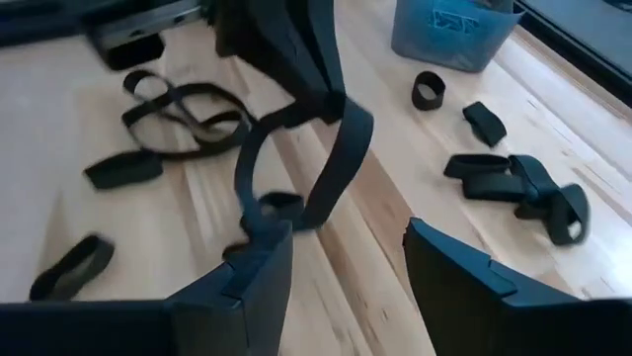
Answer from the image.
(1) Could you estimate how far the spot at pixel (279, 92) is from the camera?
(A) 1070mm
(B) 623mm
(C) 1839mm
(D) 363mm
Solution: D
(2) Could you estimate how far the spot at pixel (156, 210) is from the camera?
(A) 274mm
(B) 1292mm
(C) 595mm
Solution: A
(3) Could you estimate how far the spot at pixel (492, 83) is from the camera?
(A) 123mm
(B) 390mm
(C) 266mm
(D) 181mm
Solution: B
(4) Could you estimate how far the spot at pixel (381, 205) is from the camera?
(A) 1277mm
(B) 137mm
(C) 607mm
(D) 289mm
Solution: D
